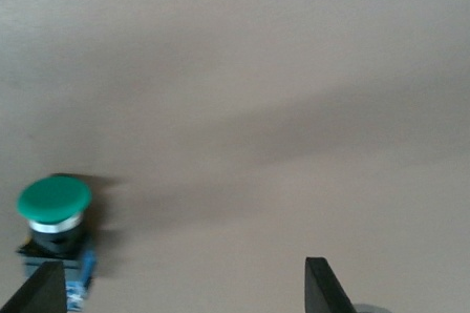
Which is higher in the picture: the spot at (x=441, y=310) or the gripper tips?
In the picture, the gripper tips appear higher than the spot at (x=441, y=310).
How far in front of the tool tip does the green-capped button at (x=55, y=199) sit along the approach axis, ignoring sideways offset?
Around 6.4 cm forward.
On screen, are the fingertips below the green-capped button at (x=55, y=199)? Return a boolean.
True.
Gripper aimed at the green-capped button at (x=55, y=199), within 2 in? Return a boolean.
False
